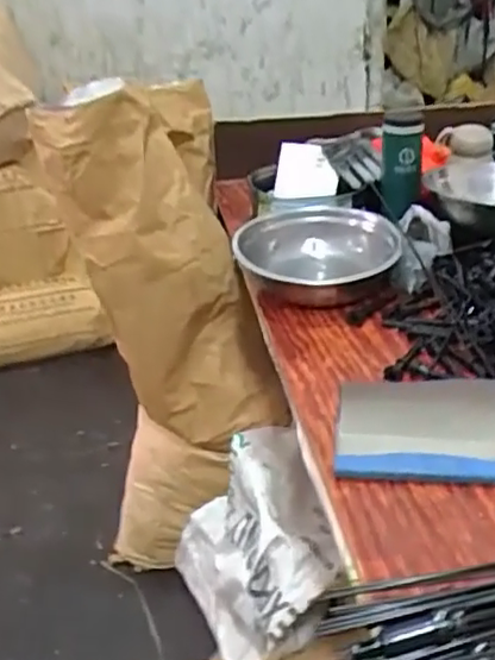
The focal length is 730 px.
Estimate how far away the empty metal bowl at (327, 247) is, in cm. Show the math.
Edge pixels: (232, 251), (401, 242)
True size ≈ 23.1 cm
Size in the image = √((401 - 232)² + (251 - 242)²) = 169 px
Depth = focal length × true size / size in the image = 730 × 23.1 / 169 = 99.8 cm
